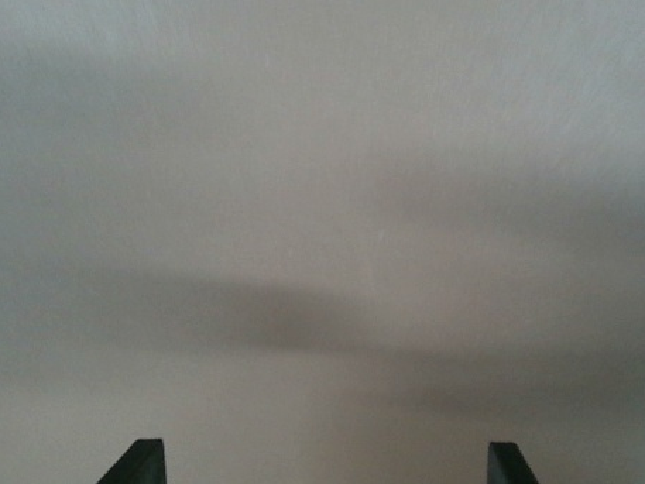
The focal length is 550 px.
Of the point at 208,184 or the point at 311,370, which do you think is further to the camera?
the point at 311,370

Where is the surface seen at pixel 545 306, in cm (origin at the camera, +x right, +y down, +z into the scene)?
(10.3, 3.0, 24.4)

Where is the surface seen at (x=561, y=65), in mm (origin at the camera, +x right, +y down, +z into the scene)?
(96, -71, 216)

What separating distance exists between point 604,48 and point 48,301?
0.259 meters

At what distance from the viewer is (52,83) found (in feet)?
0.738

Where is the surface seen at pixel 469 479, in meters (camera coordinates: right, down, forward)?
(0.075, 0.122, 0.270)

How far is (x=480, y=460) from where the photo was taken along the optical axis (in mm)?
267

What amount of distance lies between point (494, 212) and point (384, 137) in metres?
0.058

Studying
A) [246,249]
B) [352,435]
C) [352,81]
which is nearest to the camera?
[352,81]

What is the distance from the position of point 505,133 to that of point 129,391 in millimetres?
207

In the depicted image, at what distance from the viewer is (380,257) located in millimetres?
240

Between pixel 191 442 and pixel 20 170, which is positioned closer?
pixel 20 170

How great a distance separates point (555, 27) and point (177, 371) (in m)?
0.220

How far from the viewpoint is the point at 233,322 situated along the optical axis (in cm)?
25.0

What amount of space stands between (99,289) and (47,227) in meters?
0.034

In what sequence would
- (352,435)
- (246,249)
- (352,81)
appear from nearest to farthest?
(352,81) < (246,249) < (352,435)

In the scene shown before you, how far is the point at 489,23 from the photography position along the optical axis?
212 mm

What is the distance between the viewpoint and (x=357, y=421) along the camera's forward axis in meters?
0.263

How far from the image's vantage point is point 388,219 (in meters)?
0.235

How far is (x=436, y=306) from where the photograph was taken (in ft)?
0.805

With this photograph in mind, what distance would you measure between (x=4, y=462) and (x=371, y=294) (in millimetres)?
200

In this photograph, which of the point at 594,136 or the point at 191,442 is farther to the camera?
the point at 191,442

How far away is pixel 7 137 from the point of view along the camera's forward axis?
0.759ft
